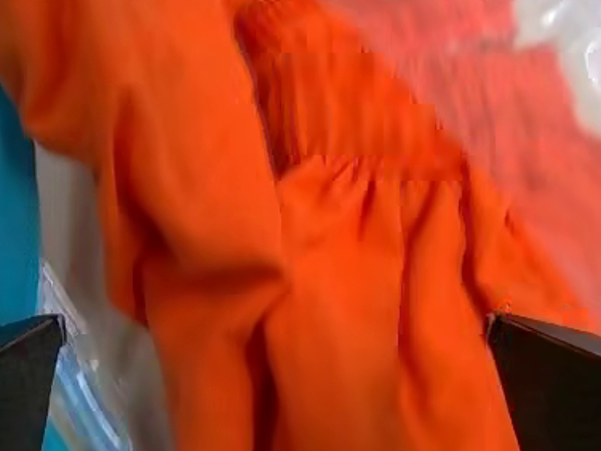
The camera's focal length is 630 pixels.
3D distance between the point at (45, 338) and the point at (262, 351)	41 mm
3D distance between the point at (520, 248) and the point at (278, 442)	86 mm
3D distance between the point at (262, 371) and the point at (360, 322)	22 mm
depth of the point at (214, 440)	103 mm
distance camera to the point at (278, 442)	107 mm
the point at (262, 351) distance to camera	113 mm
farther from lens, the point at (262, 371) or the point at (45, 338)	the point at (262, 371)
